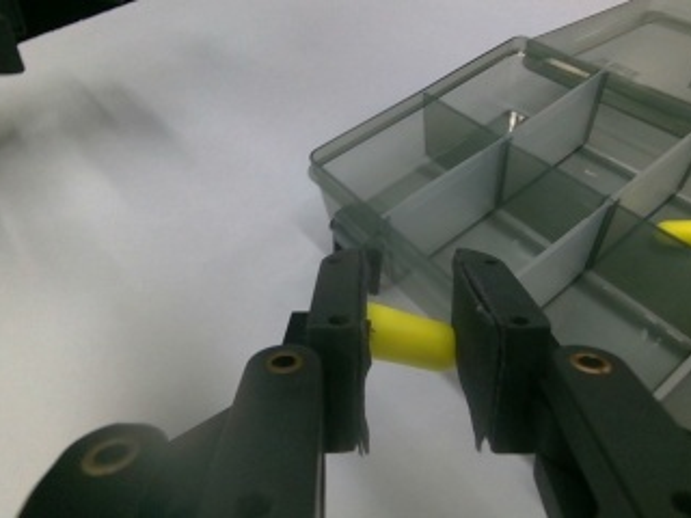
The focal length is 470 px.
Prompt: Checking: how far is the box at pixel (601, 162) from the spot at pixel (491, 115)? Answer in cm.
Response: 6.2 cm

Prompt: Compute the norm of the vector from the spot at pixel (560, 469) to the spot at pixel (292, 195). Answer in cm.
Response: 19.7 cm

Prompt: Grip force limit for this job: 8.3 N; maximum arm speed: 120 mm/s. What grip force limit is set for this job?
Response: 8.3 N

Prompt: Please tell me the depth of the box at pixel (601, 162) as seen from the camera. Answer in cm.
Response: 22.2 cm

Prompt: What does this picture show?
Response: It shows a black gripper with a yellow piece between its fingers, near a clear divided plastic container.

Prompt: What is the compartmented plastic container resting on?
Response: A white surface

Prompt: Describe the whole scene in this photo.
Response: A black two-fingered gripper reaches in from the bottom of the view, with a yellow cylindrical piece between its fingers. Beyond it, a clear, greyish plastic organizer with several compartments rests on a white surface. Something yellow is also visible at the right edge, and part of a dark object shows in the top left corner.

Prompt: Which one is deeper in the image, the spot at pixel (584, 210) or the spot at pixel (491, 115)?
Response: the spot at pixel (491, 115)

